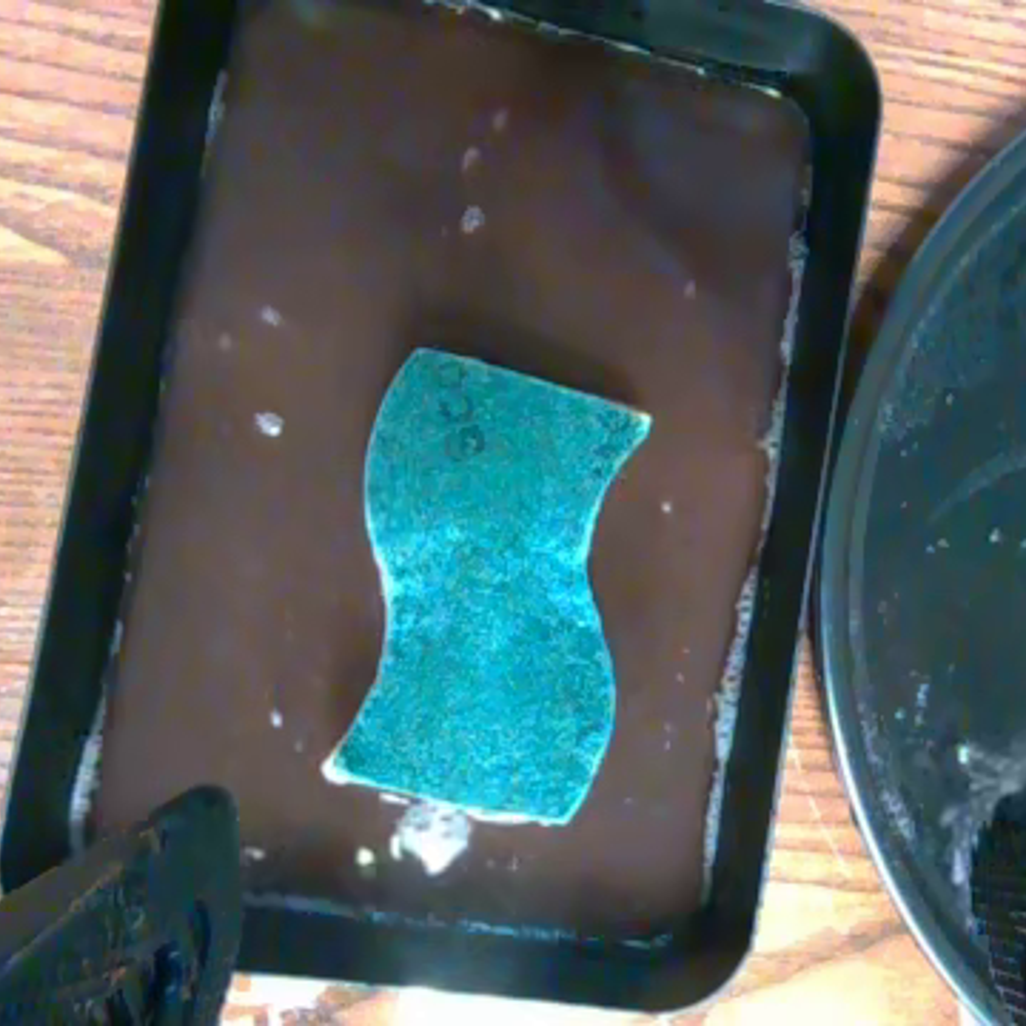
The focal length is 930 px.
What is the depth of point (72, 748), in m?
0.239
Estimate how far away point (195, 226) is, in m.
0.254
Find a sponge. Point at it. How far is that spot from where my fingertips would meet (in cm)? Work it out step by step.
Where the fingertips would meet: at (602, 843), depth ≈ 9.5 cm
Sponge: at (485, 582), depth ≈ 26.5 cm
Ahead = object depth − fingertip depth = 26.5 − 9.5 = 17.0 cm
Right of the fingertips ≈ -3.5 cm
Down from the fingertips ≈ -1.5 cm
Total distance = √(ahead² + right² + down²) = √(17.0² + (-3.5)² + (-1.5)²) = 17.4 cm
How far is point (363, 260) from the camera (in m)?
0.261
